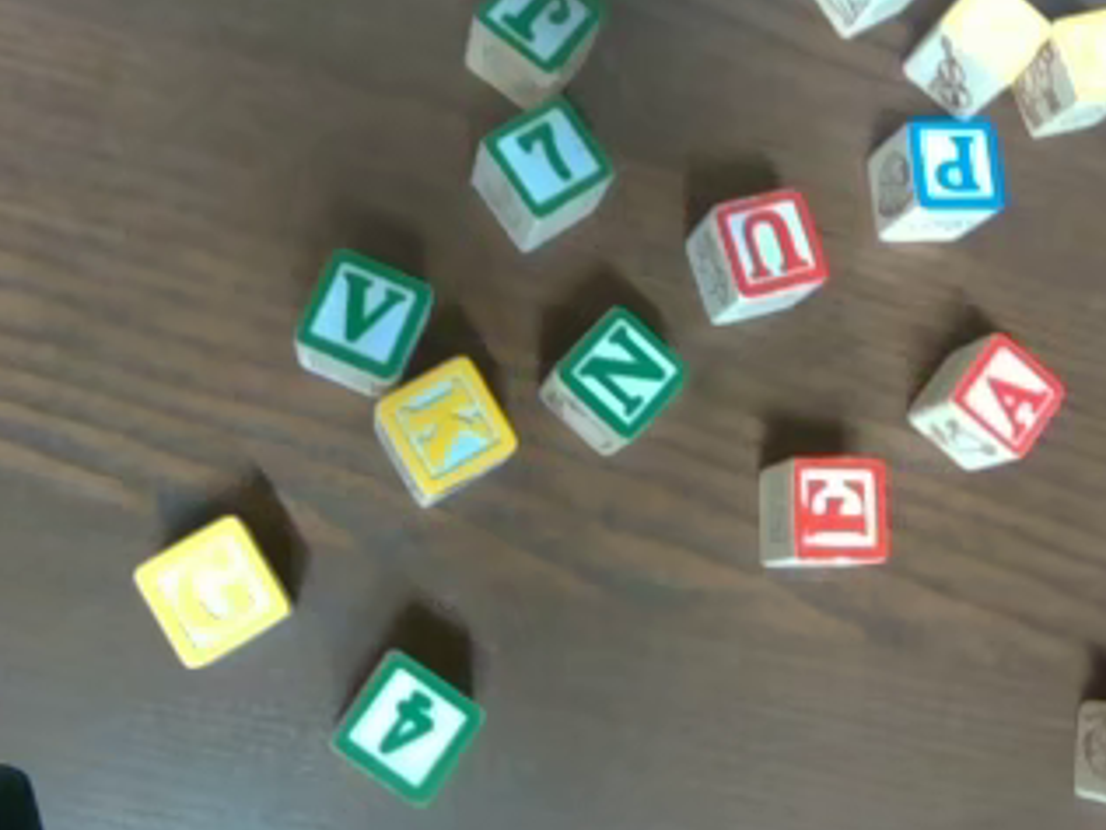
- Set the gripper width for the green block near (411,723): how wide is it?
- 31 mm.
